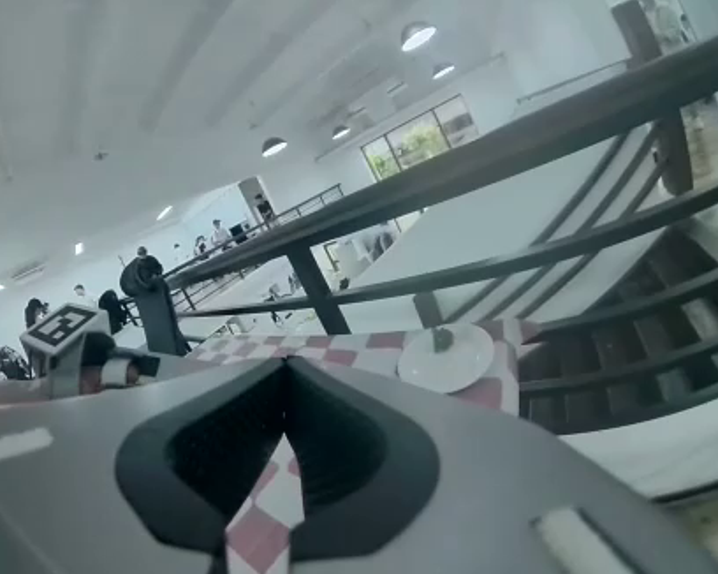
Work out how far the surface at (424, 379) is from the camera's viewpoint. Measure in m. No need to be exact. 0.43 metres
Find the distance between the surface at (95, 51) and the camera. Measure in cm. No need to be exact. 133 centimetres
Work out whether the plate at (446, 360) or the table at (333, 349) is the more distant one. the table
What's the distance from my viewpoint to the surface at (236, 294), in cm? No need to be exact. 416 centimetres
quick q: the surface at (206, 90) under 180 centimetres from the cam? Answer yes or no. no
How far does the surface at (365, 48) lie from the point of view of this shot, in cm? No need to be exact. 392 centimetres
